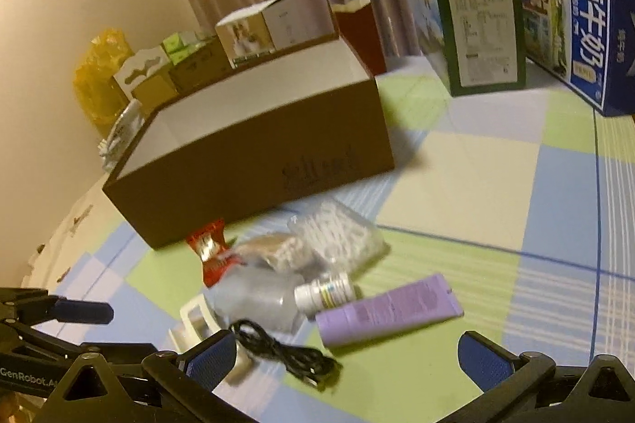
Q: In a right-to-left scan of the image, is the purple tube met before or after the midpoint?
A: Before.
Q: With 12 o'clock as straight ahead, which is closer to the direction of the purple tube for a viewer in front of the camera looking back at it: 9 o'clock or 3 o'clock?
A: 9 o'clock.
